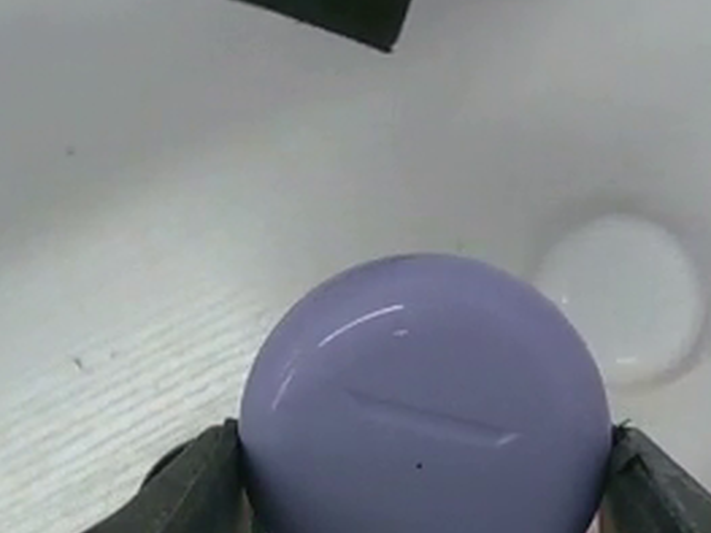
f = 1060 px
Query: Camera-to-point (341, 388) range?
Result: approximately 12.9 centimeters
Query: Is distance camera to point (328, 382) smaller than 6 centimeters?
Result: no
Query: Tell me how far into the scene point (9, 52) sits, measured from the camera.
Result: approximately 35.8 centimeters
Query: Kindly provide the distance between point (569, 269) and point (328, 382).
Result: approximately 18.4 centimeters
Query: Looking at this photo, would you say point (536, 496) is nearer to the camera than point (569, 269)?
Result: yes
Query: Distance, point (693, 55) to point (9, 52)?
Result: approximately 22.1 centimeters
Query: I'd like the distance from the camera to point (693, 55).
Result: approximately 33.0 centimeters
